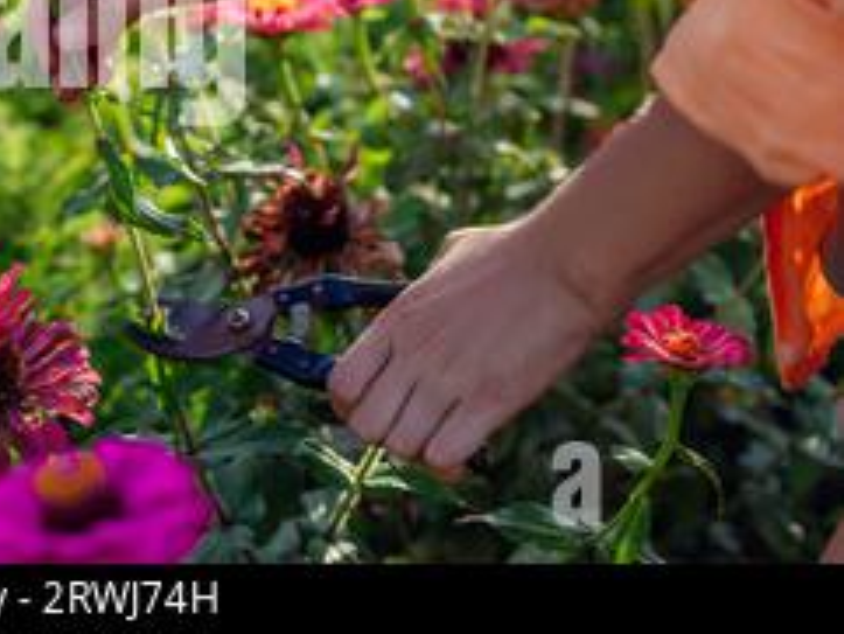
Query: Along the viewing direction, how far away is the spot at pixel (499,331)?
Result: ~116.8 centimetres.
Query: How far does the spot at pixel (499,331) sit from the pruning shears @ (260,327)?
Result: ~17.0 centimetres.
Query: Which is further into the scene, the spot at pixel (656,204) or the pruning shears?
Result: The pruning shears.
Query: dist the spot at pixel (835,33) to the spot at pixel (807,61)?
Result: ~1.3 centimetres.
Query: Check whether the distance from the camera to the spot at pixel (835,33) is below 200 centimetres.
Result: Yes.
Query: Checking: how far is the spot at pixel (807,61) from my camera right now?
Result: ~111.0 centimetres.
